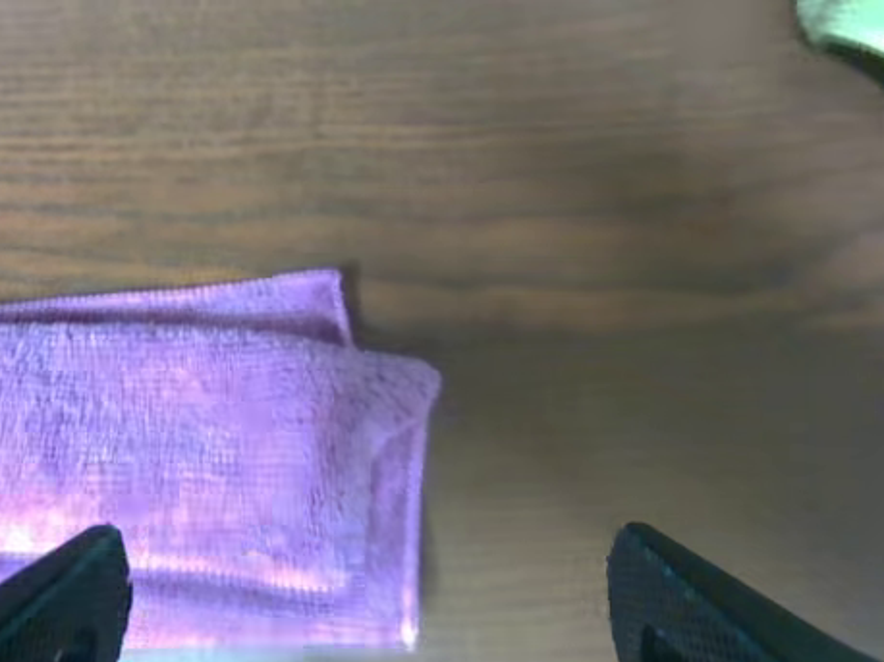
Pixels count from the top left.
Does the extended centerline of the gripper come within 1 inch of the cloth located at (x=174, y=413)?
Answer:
No.
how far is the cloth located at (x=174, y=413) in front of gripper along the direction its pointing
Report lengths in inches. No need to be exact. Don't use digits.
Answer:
Four inches.
